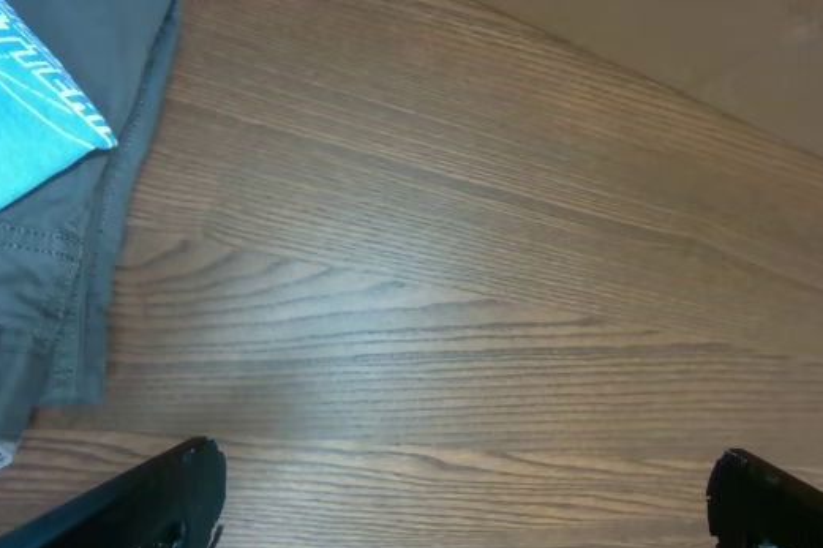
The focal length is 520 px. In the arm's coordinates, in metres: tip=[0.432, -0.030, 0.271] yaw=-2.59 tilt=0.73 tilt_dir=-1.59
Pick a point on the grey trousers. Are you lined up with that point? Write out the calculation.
Grey trousers: pixel (43, 247)
Where the gripper would land if it went straight down: (287, 388)
Offset right in the image ~ -0.120 m
Offset up in the image ~ 0.069 m
Image right, in the arm's axes = (cos(yaw), sin(yaw)) = (cos(-2.59), sin(-2.59)) = (-0.852, -0.524)
Image up, in the arm's axes = (-sin(yaw), cos(yaw)) = (0.524, -0.852)
Move = offset right * image right + offset up * image up = -0.120 * (-0.852, -0.524) + 0.069 * (0.524, -0.852) = (0.138, 0.004) m
Target = tip + move = (0.432, -0.030) + (0.138, 0.004) = (0.570, -0.026) m
Length of the move = sqrt(0.138**2 + 0.004**2) = 0.138 m
Lined up (within 0.02 m)? 0.138 >= 0.02, so no
